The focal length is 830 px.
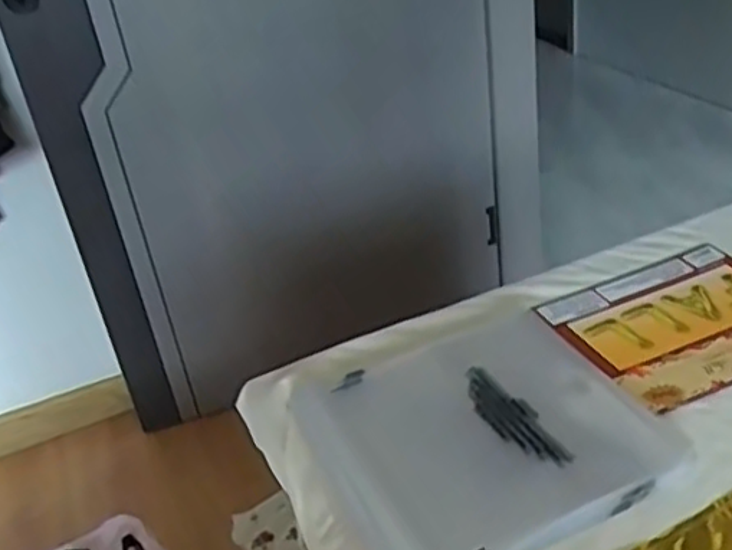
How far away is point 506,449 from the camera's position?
1.790 ft

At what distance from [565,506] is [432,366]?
173mm

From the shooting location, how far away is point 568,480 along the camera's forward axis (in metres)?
0.515

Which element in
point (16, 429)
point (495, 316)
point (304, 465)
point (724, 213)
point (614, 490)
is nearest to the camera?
point (614, 490)

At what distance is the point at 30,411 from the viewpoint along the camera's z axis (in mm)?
1871

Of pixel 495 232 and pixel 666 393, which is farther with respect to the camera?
pixel 495 232

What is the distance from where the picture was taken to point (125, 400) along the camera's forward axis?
1957 millimetres

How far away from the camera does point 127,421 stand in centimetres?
194.6

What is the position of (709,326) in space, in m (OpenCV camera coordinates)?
(0.280, 0.042, 0.659)

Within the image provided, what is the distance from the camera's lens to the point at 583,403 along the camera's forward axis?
571mm

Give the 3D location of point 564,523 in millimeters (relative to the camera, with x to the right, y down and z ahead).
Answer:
(119, 149, 491)

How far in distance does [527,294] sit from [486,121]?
1.265 meters

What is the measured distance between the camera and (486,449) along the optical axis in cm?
54.7

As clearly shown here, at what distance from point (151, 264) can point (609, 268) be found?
4.506ft

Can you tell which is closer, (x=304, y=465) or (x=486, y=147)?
(x=304, y=465)

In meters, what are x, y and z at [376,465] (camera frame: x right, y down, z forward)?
(0.007, 0.128, 0.558)

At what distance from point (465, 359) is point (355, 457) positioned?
0.123m

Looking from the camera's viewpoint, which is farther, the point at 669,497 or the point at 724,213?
the point at 724,213

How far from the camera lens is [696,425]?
561 mm

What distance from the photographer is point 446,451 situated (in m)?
0.548

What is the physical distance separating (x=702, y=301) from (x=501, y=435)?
0.251 m

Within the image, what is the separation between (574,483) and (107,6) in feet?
4.689

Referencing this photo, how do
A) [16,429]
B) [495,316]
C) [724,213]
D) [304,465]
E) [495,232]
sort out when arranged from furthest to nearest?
1. [495,232]
2. [16,429]
3. [724,213]
4. [495,316]
5. [304,465]
